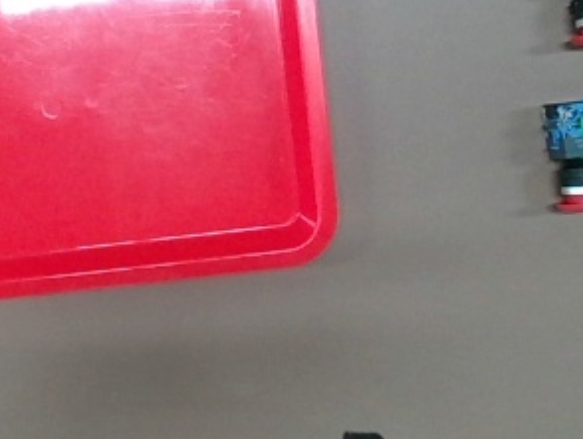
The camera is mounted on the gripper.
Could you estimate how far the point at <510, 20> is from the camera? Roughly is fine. approximately 58cm
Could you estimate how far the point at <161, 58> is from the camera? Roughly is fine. approximately 55cm
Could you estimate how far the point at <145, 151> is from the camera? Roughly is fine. approximately 56cm
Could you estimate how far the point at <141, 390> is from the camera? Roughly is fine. approximately 59cm
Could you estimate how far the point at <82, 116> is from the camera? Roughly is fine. approximately 55cm
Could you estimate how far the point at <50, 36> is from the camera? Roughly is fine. approximately 53cm
